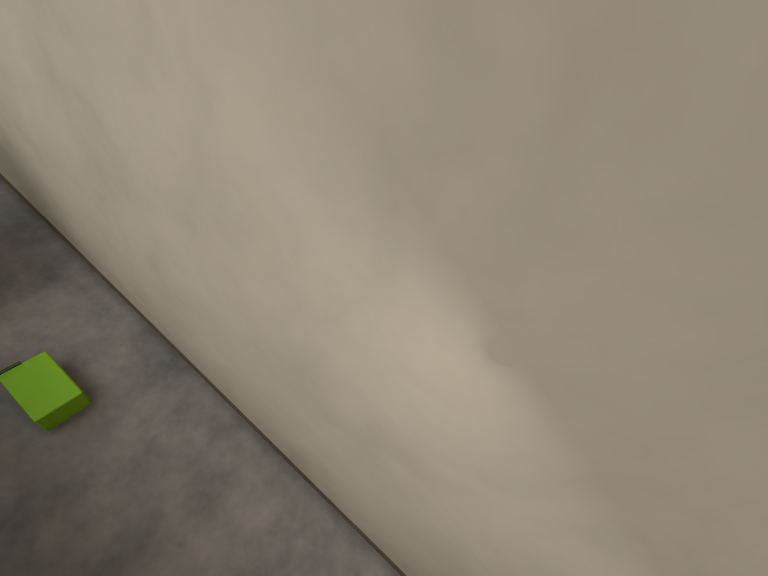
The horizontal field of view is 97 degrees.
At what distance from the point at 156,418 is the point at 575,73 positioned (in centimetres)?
183.7

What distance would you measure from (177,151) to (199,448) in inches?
51.54

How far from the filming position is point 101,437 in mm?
1386

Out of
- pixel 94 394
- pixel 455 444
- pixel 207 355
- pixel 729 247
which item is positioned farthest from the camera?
pixel 94 394

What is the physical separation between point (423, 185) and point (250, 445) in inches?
61.22

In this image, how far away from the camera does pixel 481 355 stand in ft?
1.621

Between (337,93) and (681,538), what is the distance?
738mm

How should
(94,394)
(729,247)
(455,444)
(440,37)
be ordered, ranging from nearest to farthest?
1. (729,247)
2. (440,37)
3. (455,444)
4. (94,394)

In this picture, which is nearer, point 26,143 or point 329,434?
point 329,434

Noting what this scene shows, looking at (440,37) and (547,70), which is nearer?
(547,70)

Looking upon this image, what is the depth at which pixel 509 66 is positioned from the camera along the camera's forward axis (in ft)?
0.969

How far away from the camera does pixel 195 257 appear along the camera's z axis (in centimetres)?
91.8

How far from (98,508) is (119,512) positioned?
0.074m

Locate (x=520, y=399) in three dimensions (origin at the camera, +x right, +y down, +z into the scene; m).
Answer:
(0.201, 0.164, 0.495)

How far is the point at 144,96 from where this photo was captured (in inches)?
25.66

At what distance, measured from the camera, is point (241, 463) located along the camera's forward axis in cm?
148.3

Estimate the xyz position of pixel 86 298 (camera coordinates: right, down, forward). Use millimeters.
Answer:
(-1505, 53, 1703)

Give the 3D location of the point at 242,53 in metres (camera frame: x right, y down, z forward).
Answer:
(-0.193, -0.319, 0.459)

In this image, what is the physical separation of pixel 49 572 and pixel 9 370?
0.744m

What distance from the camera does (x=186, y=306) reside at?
119.4 cm

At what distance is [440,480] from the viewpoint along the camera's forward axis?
0.771 meters

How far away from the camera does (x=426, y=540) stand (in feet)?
3.365

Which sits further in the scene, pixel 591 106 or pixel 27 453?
pixel 27 453
